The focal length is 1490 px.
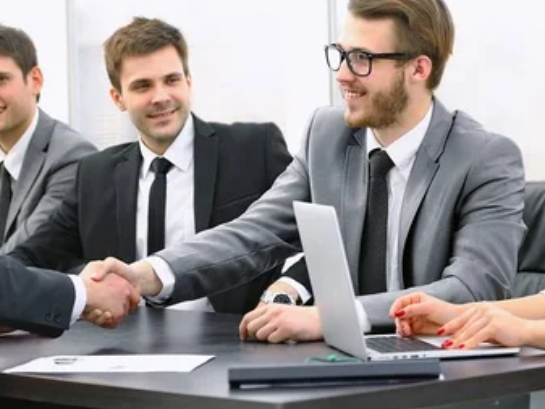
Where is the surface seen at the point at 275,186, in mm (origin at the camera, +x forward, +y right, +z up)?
(4145, 9, 49)

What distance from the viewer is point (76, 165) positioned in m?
4.88

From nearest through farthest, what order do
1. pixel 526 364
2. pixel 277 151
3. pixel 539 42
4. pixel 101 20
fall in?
1. pixel 526 364
2. pixel 277 151
3. pixel 539 42
4. pixel 101 20

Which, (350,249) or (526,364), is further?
(350,249)

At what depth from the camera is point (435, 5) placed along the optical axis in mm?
3833

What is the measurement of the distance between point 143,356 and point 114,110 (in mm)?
5319

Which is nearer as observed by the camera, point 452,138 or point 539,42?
point 452,138

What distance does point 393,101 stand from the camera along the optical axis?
12.4 feet

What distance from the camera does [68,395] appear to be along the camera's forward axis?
2.70 metres

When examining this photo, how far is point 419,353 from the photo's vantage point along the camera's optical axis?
2810mm

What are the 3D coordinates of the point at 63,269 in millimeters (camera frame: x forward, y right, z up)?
(4628, -647, -200)

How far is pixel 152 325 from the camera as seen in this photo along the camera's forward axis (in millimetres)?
3626

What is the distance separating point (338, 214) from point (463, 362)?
1119 mm

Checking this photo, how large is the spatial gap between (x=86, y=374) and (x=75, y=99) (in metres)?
5.75

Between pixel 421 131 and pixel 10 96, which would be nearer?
pixel 421 131

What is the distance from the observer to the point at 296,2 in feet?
23.4

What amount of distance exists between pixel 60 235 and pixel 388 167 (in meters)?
1.28

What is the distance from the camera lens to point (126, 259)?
4468 mm

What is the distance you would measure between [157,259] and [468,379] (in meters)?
1.47

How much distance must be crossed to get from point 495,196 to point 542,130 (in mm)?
2572

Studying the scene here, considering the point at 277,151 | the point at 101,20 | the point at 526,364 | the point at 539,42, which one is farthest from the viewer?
the point at 101,20

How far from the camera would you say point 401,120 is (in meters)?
3.79

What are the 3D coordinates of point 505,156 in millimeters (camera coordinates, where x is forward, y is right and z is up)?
(3732, 582, 121)
